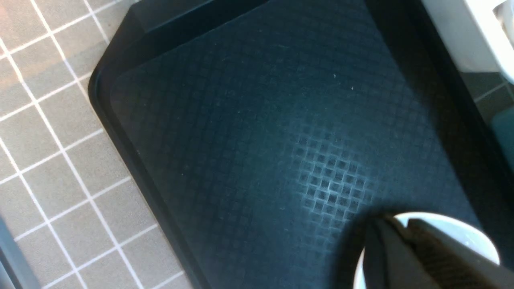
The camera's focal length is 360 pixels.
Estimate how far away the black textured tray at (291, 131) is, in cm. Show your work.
True size ≈ 34.4 cm
Edge pixels: (115, 145), (493, 142)
Size in the image = √((493 - 115)² + (145 - 142)²) = 378 px
Depth = focal length · true size / size in the image = 360 · 34.4 / 378 = 32.8 cm
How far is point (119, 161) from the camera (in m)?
0.322
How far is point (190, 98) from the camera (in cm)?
32.7
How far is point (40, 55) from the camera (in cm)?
32.0
